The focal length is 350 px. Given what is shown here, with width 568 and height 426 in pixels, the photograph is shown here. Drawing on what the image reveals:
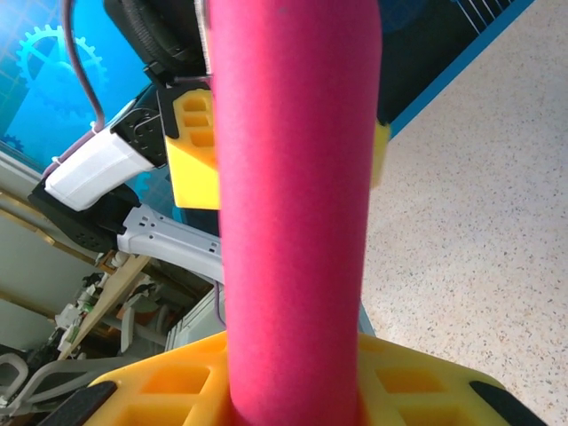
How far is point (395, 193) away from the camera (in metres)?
0.614

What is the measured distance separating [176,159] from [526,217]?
0.418 metres

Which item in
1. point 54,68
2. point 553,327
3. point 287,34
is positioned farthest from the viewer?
point 54,68

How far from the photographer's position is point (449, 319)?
1.338ft

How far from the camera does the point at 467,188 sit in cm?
49.8

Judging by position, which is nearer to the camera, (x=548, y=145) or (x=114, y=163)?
(x=114, y=163)

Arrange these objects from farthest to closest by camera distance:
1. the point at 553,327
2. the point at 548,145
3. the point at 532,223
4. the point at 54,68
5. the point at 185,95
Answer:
the point at 54,68 > the point at 548,145 > the point at 532,223 > the point at 553,327 > the point at 185,95

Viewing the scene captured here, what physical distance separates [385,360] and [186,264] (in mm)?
445

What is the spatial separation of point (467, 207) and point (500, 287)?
0.443 feet

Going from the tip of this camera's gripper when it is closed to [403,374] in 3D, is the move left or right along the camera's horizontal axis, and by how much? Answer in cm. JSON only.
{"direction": "right", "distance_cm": 2.2}

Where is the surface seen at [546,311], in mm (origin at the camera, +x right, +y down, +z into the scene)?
(256, 93, 337)

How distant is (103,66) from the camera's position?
2.663 feet

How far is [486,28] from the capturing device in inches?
26.92

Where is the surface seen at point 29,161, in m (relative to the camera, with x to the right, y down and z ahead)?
(-0.692, -0.148, 0.931)

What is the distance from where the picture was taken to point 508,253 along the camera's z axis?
0.397 m

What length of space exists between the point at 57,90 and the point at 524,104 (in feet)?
3.213

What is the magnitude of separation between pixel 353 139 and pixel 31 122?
108.4 centimetres

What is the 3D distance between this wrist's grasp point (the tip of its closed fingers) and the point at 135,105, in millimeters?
282

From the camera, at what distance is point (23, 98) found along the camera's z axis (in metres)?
0.844

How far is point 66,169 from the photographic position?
38.8 centimetres

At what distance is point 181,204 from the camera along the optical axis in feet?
0.523

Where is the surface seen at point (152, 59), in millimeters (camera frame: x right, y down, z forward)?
(-100, -118, 258)

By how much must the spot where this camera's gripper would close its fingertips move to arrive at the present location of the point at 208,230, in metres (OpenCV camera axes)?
(-0.192, -0.001, 0.765)

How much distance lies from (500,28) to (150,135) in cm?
69.0

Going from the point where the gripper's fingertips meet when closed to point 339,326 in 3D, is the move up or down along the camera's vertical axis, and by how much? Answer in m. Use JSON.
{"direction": "up", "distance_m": 0.019}

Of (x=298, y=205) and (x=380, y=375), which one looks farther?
(x=380, y=375)

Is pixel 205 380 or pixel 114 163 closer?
pixel 205 380
